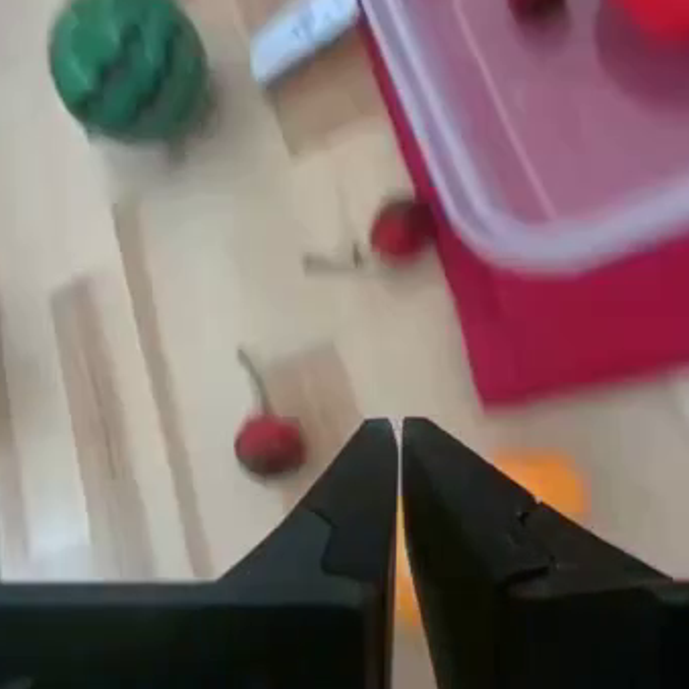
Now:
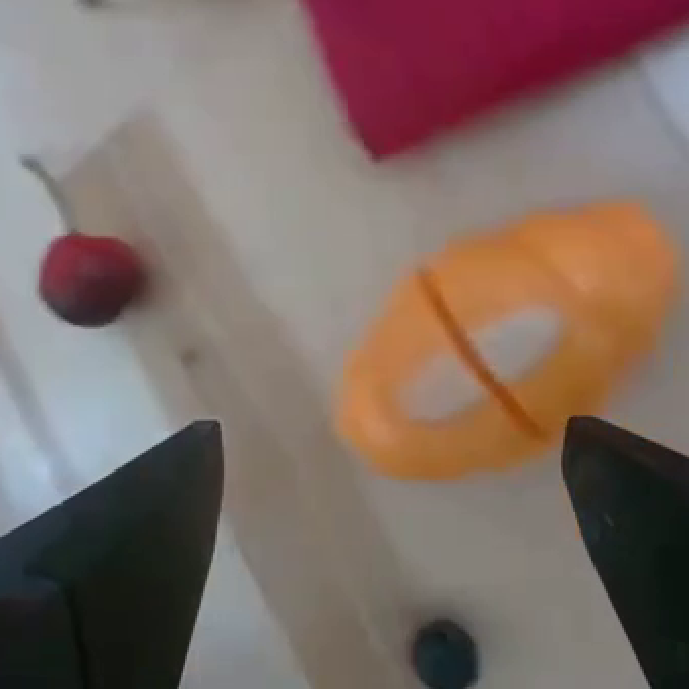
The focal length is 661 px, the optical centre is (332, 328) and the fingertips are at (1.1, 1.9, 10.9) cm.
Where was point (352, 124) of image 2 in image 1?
[476, 383]
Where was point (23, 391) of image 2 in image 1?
[189, 513]
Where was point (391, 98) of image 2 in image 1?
[510, 372]
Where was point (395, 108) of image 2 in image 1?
[510, 378]
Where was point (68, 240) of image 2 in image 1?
[264, 417]
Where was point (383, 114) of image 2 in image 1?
[499, 380]
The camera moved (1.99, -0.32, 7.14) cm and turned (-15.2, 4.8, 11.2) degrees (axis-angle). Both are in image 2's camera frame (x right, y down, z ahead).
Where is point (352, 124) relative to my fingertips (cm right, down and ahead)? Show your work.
In image 1: (476, 383)
Lens distortion: small
With the camera's turn undone = (476, 383) rotated by (15.2, -4.8, -11.2) degrees = (412, 184)
Parallax in x = 412 - 352 = 60 px
Pixels from centre = 412 - 332 = 80 px
Depth = (focal length · move right - pixels from centre · move ahead) / parallax = (661 · 1.99 - 80 · 7.14) / 60 = (1315.39 - 571.2) / 60 = 744.19 / 60 = 12.4 cm
Right of the camera = (x - centre x) · depth / focal length = (352 - 332) · 12.4 / 661 = 0.4 cm
Down from the camera = (y - centre y) · depth / focal length = (124 - 328) · 12.4 / 661 = -3.8 cm
Offset = (right, down, depth) - fingertips = (0.4, -3.8, 12.4) - (1.1, 1.9, 10.9) = (-0.7, -5.7, 1.5) cm
Between the fingers? no
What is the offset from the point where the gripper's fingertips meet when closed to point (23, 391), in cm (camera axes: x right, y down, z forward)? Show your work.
In image 1: (189, 513)
Lens distortion: small
With the camera's turn undone = (189, 513) rotated by (15.2, -4.8, -11.2) degrees = (159, 365)
Parallax in x = 159 - 23 = 136 px
Pixels from centre = 159 - 332 = -173 px
Depth = (focal length · move right - pixels from centre · move ahead) / parallax = (661 · 1.99 - (-173) · 7.14) / 136 = (1315.39 - (-1235.22)) / 136 = 2550.61 / 136 = 18.8 cm
Right of the camera = (x - centre x) · depth / focal length = (23 - 332) · 18.8 / 661 = -8.8 cm
Down from the camera = (y - centre y) · depth / focal length = (391 - 328) · 18.8 / 661 = 1.8 cm
Offset = (right, down, depth) - fingertips = (-8.8, 1.8, 18.8) - (1.1, 1.9, 10.9) = (-9.9, -0.1, 7.9) cm
Between the fingers? no
